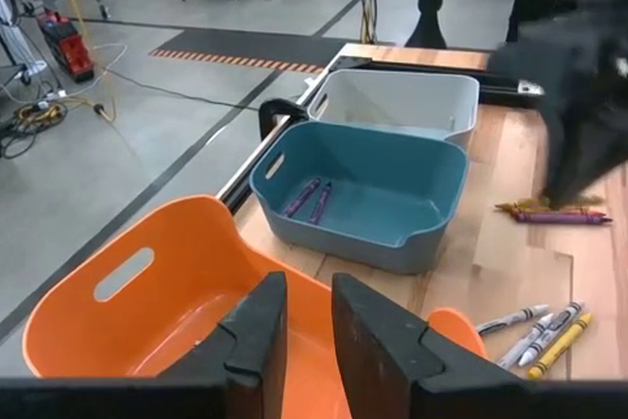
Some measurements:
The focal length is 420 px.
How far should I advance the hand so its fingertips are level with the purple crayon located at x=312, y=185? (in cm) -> 41.9 cm.
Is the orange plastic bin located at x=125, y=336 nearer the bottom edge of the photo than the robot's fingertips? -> Yes.
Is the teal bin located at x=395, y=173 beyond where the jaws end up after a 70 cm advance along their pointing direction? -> No.
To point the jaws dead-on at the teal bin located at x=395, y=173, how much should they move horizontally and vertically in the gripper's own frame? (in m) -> 0.134 m right and 0.065 m down.
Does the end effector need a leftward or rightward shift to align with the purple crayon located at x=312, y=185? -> Right.
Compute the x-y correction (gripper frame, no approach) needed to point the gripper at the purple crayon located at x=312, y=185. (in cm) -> 4.0 cm right and 8.9 cm down.
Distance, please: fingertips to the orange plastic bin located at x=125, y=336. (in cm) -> 30.5 cm.
